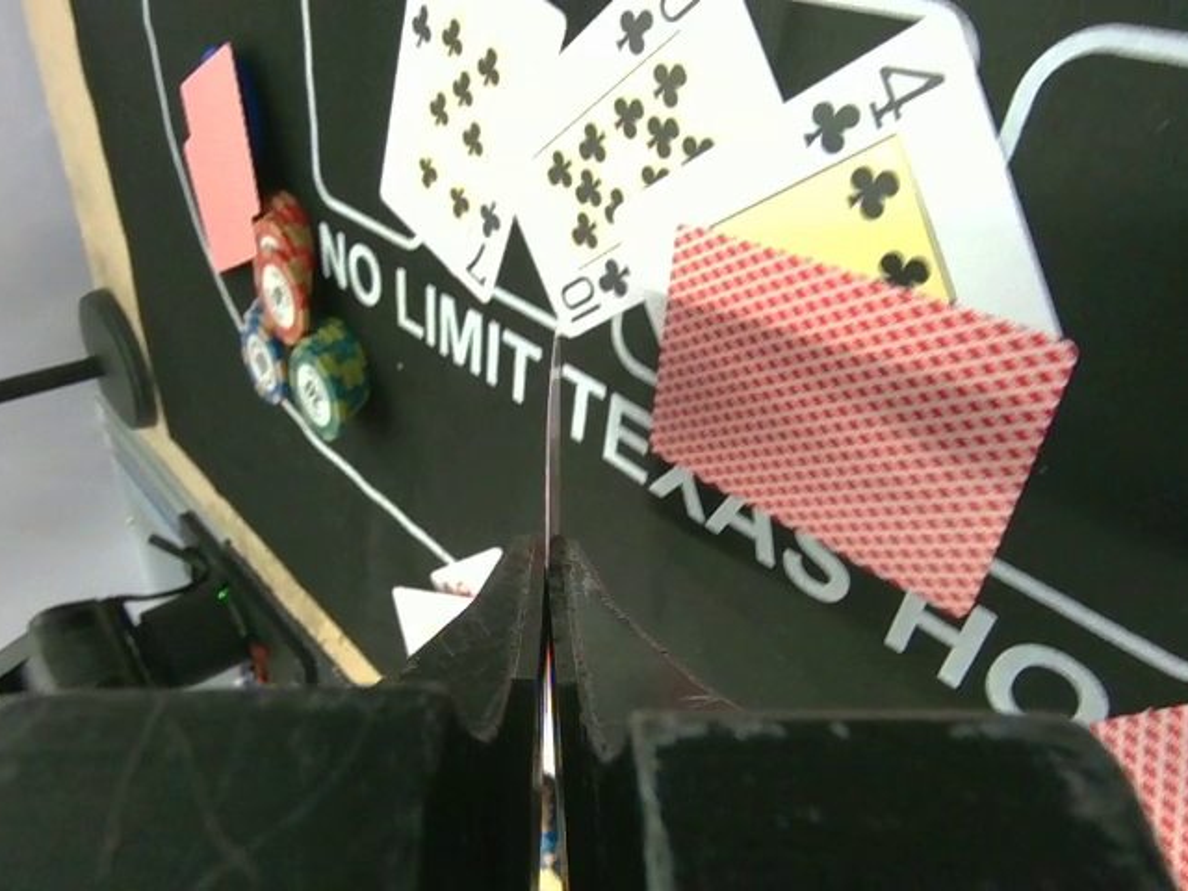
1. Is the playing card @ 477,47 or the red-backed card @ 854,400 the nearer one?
the red-backed card
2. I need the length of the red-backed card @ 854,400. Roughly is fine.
9 cm
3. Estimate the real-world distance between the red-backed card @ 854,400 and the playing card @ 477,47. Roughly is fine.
14 cm
